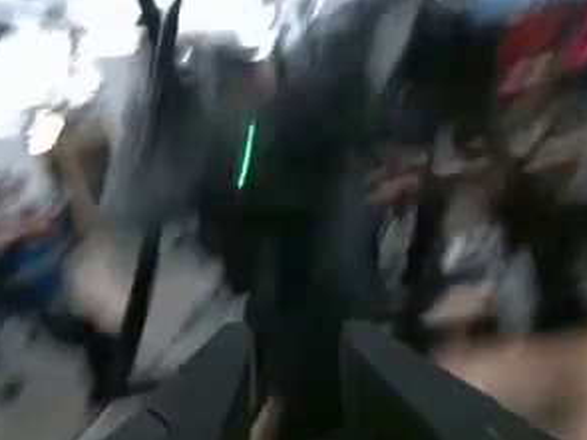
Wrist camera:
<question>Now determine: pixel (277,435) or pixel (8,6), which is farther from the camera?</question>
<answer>Between pixel (277,435) and pixel (8,6), the one lying at greater depth is pixel (8,6).</answer>
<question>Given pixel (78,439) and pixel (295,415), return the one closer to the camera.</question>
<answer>From the camera's viewpoint, the closer of pixel (78,439) and pixel (295,415) is pixel (295,415).</answer>
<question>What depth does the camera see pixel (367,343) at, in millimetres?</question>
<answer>The camera is separated from pixel (367,343) by 98 mm.</answer>
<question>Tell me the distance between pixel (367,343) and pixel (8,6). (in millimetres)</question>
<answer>As the crow flies, pixel (367,343) to pixel (8,6) is 4266 mm.</answer>
